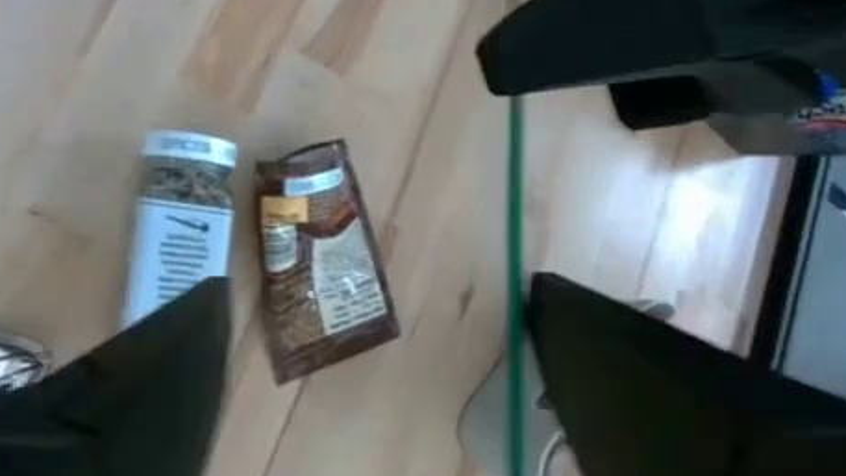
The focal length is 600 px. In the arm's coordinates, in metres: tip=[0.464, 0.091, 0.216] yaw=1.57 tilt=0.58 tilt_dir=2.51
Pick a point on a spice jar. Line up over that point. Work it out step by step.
Spice jar: pixel (176, 228)
Going straight down, the gripper lands at: (202, 280)
Error right in the picture ≈ -0.019 m
Error up in the picture ≈ 0.024 m
Picture right, in the arm's axes = (cos(yaw), sin(yaw)) = (cos(1.57), sin(1.57)) = (0.001, 1.000)
Picture up, in the arm's axes = (-sin(yaw), cos(yaw)) = (-1.000, 0.001)
Move = error right × picture right + error up × picture up = -0.019 × (0.001, 1.000) + 0.024 × (-1.000, 0.001) = (-0.024, -0.019) m
Target = tip + move = (0.464, 0.091) + (-0.024, -0.019) = (0.440, 0.072) m
Length of the move = √((-0.024)² + (-0.019)²) = 0.031 m
Lined up before the move (within 0.02 m)? 0.031 ≥ 0.02, so no
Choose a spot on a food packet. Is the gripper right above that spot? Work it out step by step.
Food packet: pixel (324, 284)
Going straight down, the gripper lands at: (202, 280)
Error right in the picture ≈ 0.067 m
Error up in the picture ≈ -0.002 m
Picture right, in the arm's axes = (cos(yaw), sin(yaw)) = (cos(1.57), sin(1.57)) = (0.001, 1.000)
Picture up, in the arm's axes = (-sin(yaw), cos(yaw)) = (-1.000, 0.001)
Move = error right × picture right + error up × picture up = 0.067 × (0.001, 1.000) + (-0.002) × (-1.000, 0.001) = (0.002, 0.067) m
Target = tip + move = (0.464, 0.091) + (0.002, 0.067) = (0.466, 0.158) m
Length of the move = √(0.002² + 0.067²) = 0.067 m
Lined up (within 0.02 m)? 0.067 ≥ 0.02, so no
